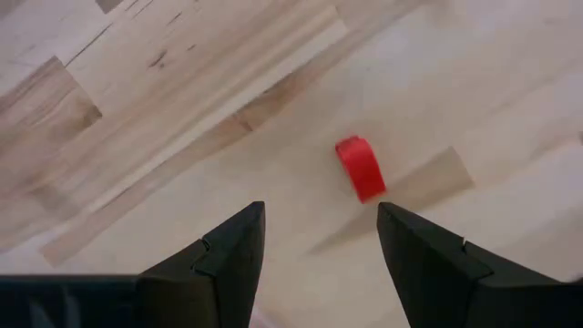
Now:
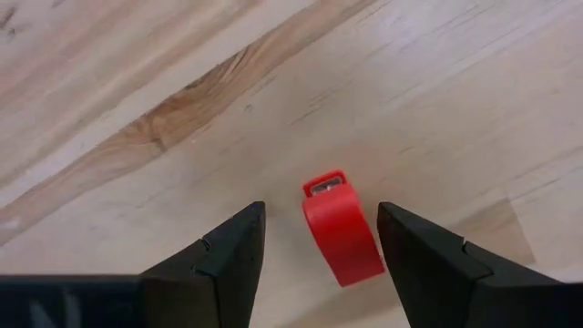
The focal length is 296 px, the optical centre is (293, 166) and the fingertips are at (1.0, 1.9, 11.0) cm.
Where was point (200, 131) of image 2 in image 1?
[273, 117]
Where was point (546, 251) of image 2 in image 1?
[481, 175]
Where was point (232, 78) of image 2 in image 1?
[292, 84]
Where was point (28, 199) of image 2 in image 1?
[161, 168]
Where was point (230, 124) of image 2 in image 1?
[291, 111]
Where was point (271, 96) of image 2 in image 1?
[316, 92]
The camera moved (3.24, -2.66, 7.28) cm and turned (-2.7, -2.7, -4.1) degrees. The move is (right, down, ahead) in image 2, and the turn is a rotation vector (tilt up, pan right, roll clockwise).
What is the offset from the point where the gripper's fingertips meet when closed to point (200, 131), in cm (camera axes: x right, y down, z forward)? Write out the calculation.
Same point in image 1: (273, 117)
Lens distortion: small
Without the rotation = (273, 117) rotated by (2.7, 2.7, 4.1) degrees = (291, 102)
Shift in x = 291 - 200 = 91 px
Pixels from centre = 291 - 293 = -2 px
Depth = (focal length × move right - pixels from centre × move ahead) / shift = (296 × 3.24 - (-2) × 7.28) / 91 = (959.04 - (-14.56)) / 91 = 973.6 / 91 = 10.7 cm
Right of the camera = (x - centre x) × depth / focal length = (200 - 293) × 10.7 / 296 = -3.4 cm
Down from the camera = (y - centre y) × depth / focal length = (131 - 166) × 10.7 / 296 = -1.3 cm
From the fingertips = (right, down, depth) - fingertips = (-3.4, -1.3, 10.7) - (1.0, 1.9, 11.0) = (-4.4, -3.2, -0.3) cm
Between the fingers? no
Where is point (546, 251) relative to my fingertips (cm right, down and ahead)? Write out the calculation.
Same point in image 1: (481, 175)
Lens distortion: small
Without the rotation = (481, 175) rotated by (2.7, 2.7, 4.1) degrees = (500, 175)
Shift in y = 175 - 251 = -76 px
Pixels from centre = 175 - 166 = 9 px
Depth = (focal length × move down - pixels from centre × move ahead) / shift = (296 × (-2.66) - 9 × 7.28) / (-76) = (-787.36 - 65.52) / (-76) = -852.88 / (-76) = 11.2 cm
Right of the camera = (x - centre x) × depth / focal length = (546 - 293) × 11.2 / 296 = 9.6 cm
Down from the camera = (y - centre y) × depth / focal length = (251 - 166) × 11.2 / 296 = 3.2 cm
From the fingertips = (right, down, depth) - fingertips = (9.6, 3.2, 11.2) - (1.0, 1.9, 11.0) = (8.6, 1.3, 0.2) cm
Between the fingers? no
